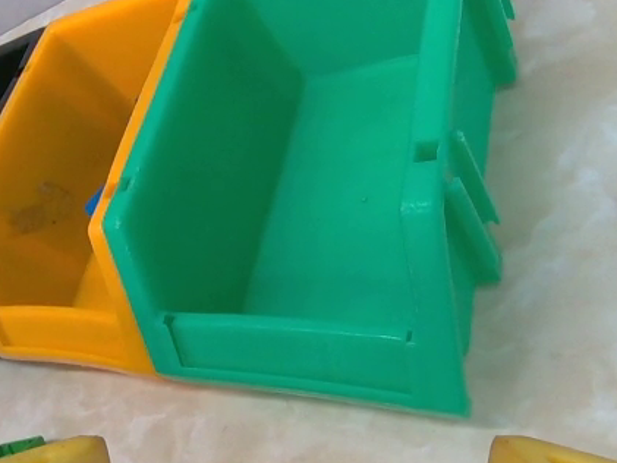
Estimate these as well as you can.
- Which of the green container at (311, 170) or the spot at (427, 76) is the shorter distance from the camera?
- The spot at (427, 76).
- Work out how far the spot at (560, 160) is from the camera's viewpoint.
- Around 21.8 centimetres.
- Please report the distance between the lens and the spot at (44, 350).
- Around 26.2 centimetres.
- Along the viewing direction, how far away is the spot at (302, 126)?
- Around 29.2 centimetres.
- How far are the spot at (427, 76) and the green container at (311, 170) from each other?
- Around 11.8 centimetres.
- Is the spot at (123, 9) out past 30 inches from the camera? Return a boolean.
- False
